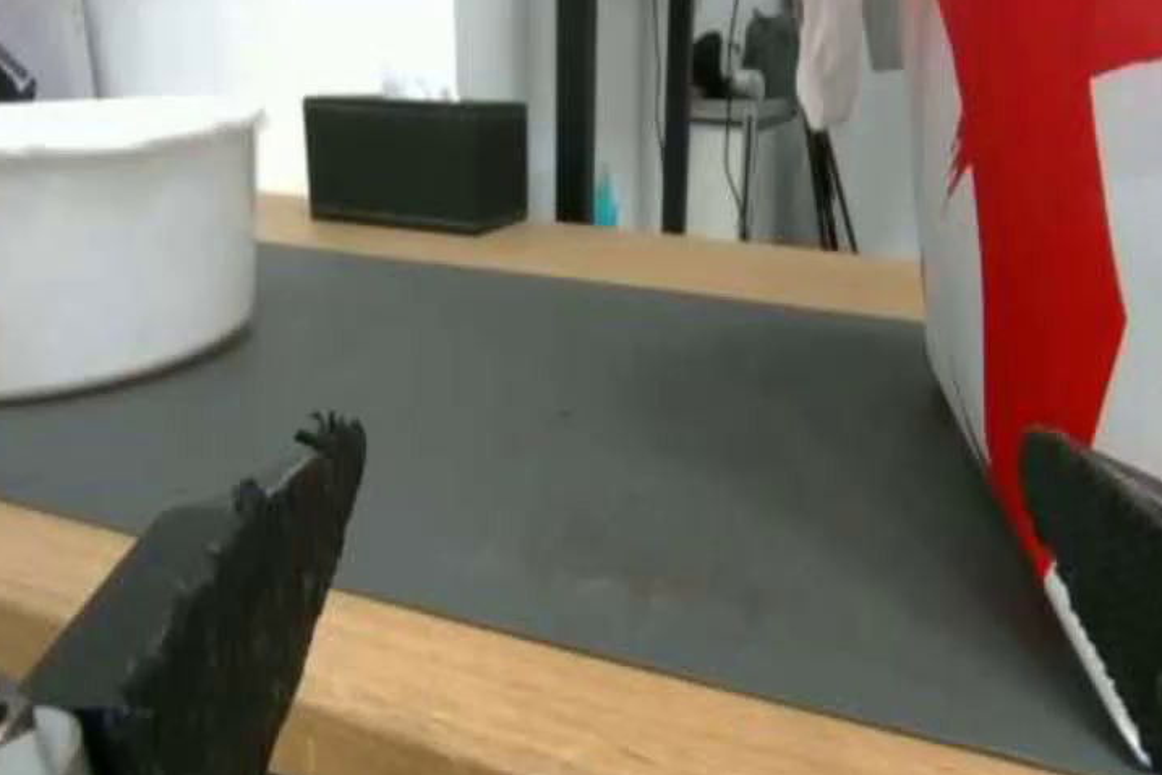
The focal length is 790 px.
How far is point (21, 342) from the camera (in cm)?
37.6
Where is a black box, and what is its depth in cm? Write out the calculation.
Location: (404, 164)
Opposite edges: (308, 161), (526, 169)
Apparent size = sqrt((526 - 308)^2 + (169 - 161)^2) = 218 px
True size ≈ 22.8 cm
Distance from the camera = focal length * true size / apparent size = 790 * 22.8 / 218 = 82.6 cm
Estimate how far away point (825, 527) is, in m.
0.324
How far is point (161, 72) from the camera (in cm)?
102.6
